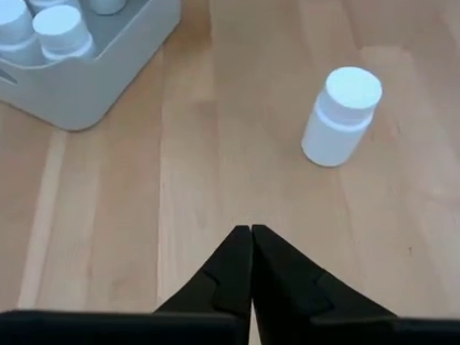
To start with the leftmost of the two items in the image, which should the arm pick up, the bottle near (341, 117) or the white cap near (2, 11)? The white cap
Suppose the gripper picks items starting from the bottom of the frame and working up. Which of the bottle near (341, 117) or the white cap near (2, 11) does it pick second? The white cap
Would sliding the bottle near (341, 117) leftward in the image start closing the horizontal gap to the white cap near (2, 11)? Yes
